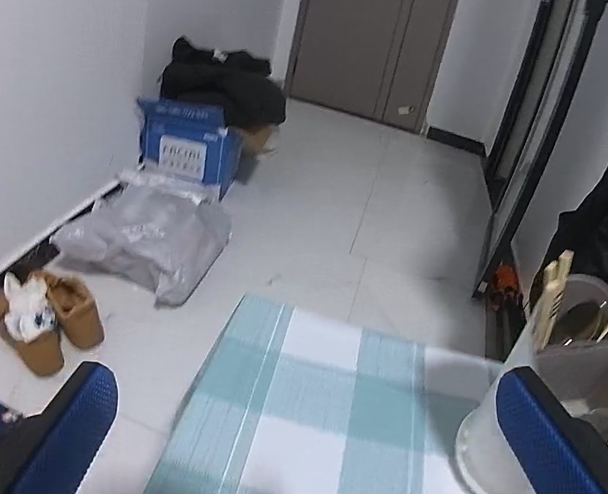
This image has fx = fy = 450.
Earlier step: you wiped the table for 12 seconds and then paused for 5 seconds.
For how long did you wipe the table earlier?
12 seconds
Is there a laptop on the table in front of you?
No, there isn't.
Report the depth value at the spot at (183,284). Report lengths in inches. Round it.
38
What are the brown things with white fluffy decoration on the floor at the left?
They look like a pair of brown slippers or shoes.
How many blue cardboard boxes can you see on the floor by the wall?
There is one blue cardboard box.
